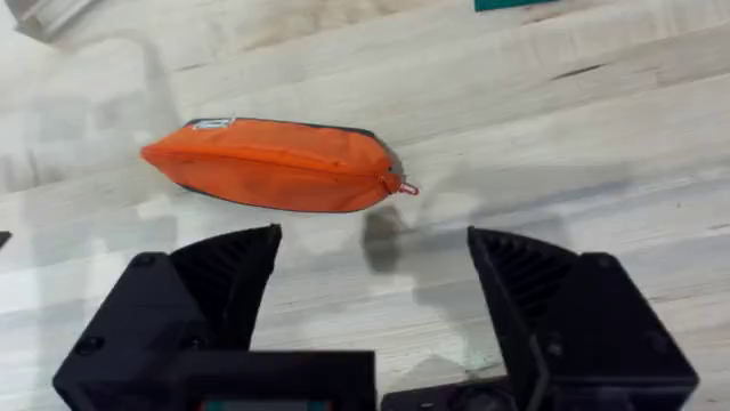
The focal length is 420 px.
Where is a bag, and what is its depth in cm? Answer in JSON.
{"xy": [265, 163], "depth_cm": 35.4}
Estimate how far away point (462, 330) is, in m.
0.42
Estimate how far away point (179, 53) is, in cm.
46.5
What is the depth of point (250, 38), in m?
0.46
